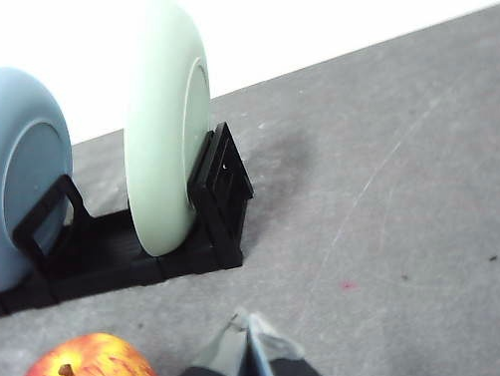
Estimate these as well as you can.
**Question:** alignment move for the apple at pixel (94, 373)? Use a full sentence.
**Answer:** To line the gripper up with the apple at pixel (94, 373), it should move 7.7 cm to the left and 7.3 cm down.

**Question:** What two moves in the plane perpendicular to the gripper's axis would put the TCP in line with the plate at pixel (5, 142)? Use a full sentence.
**Answer:** To point right at the plate at pixel (5, 142), I need to shift 18.4 cm to the left and 1.6 cm up.

**Question:** How far does the arm still need to advance before the fingertips are even with the apple at pixel (94, 373)? Use a full sentence.
**Answer:** Along where the gripper points, the separation between its tips and the apple at pixel (94, 373) is 7.1 cm.

**Question:** Camera-to-plate at pixel (5, 142) range? Use a full sentence.
**Answer:** The z-distance from the camera to the plate at pixel (5, 142) is 34.2 cm.

